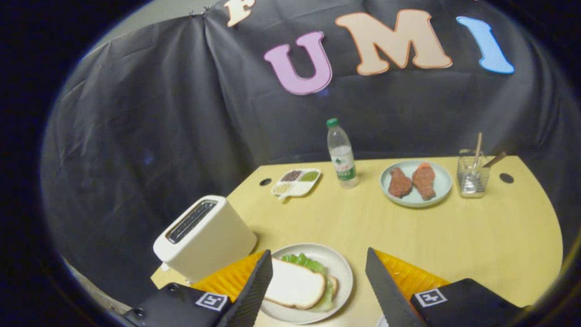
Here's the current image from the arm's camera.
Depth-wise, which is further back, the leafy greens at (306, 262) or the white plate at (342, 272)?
the leafy greens

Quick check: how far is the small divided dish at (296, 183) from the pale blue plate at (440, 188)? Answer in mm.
450 mm

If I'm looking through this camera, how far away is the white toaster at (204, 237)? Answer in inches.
12.4 in

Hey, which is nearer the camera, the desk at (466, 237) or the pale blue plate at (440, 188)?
the desk

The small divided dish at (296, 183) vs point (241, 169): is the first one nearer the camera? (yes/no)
yes

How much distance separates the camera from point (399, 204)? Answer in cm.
39.1 cm

